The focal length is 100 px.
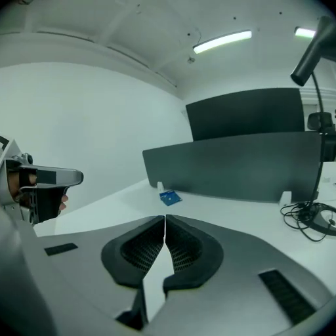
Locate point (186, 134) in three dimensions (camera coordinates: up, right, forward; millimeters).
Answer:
(1010, 551, 2893)

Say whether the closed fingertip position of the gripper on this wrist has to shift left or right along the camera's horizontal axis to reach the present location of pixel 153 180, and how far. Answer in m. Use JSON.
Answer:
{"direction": "left", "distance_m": 0.084}

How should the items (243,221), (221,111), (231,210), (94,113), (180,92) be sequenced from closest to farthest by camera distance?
(243,221)
(231,210)
(221,111)
(94,113)
(180,92)

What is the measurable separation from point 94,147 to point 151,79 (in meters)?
2.226

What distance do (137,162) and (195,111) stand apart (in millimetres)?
1266

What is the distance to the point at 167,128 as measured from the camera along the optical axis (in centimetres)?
218.4

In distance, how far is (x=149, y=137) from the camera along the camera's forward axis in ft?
5.803

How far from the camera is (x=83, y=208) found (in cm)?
46.9

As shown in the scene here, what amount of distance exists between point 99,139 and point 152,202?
115.1 centimetres

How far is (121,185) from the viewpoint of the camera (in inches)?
51.64

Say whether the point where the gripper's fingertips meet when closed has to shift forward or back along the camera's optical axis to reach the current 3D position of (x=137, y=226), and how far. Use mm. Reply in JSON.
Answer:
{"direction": "back", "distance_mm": 26}

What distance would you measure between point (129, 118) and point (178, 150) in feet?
4.652

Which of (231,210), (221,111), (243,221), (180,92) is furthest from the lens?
(180,92)

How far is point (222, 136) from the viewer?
0.445 metres

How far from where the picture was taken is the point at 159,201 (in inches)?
18.52

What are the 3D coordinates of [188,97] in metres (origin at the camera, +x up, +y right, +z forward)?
(2.348, 0.673, 2.835)

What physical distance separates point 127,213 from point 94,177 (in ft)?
3.148

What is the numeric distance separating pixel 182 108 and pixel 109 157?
275.9 cm

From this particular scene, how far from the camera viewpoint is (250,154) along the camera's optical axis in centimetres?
27.2

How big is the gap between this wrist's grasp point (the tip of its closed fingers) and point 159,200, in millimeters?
388

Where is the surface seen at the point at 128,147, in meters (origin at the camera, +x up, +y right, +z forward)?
(0.305, -0.598, 1.435)

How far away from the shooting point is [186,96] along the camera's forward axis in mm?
2857

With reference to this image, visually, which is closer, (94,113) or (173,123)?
(94,113)

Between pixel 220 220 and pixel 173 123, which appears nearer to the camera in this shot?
pixel 220 220

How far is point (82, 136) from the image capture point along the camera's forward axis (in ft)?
3.055

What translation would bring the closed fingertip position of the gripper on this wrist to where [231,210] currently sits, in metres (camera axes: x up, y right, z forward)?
(-0.104, 0.233, 0.195)

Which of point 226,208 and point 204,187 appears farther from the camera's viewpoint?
point 204,187
